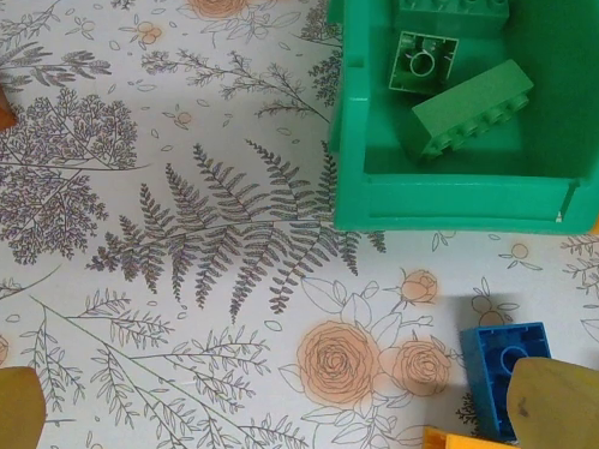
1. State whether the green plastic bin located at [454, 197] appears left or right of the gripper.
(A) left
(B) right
B
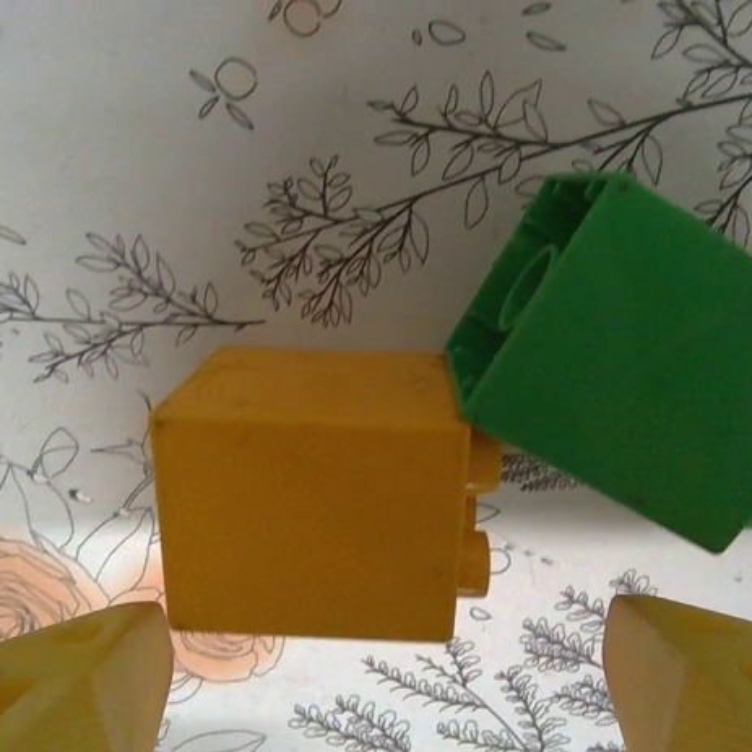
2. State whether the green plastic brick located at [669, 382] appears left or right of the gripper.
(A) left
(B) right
B
